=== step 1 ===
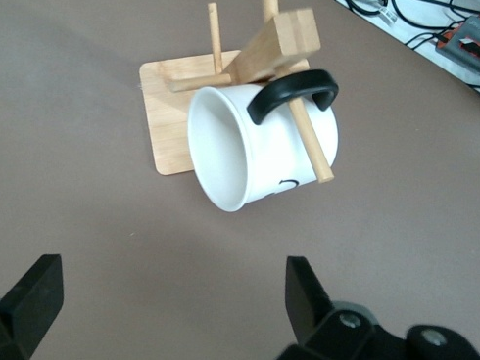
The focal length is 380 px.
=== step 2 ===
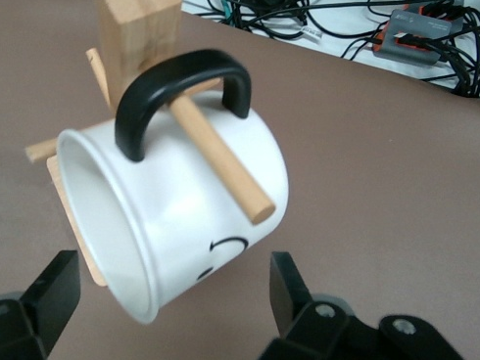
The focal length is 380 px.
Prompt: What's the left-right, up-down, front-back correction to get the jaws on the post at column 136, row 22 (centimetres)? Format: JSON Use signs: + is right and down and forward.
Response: {"right_cm": -1.1, "down_cm": -10.3, "forward_cm": -2.6}

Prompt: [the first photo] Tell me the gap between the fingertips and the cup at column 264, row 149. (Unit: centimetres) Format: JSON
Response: {"value_cm": 11.6}

